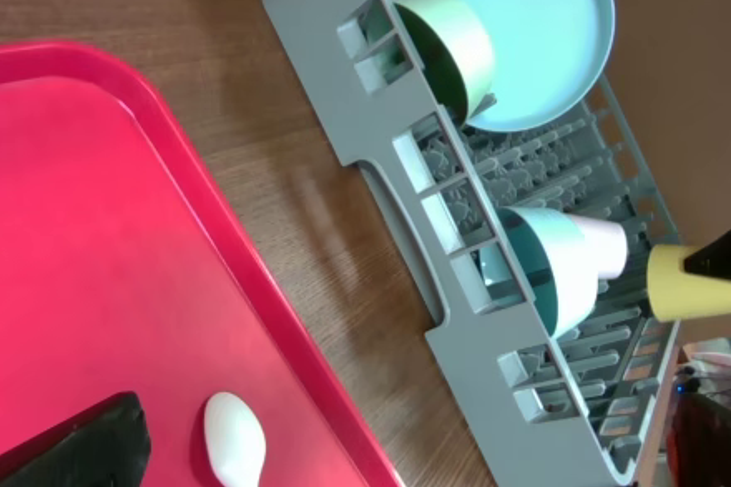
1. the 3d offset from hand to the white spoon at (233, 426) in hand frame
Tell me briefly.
Looks like 3.8 inches left, 6.0 inches down and 5.6 inches forward.
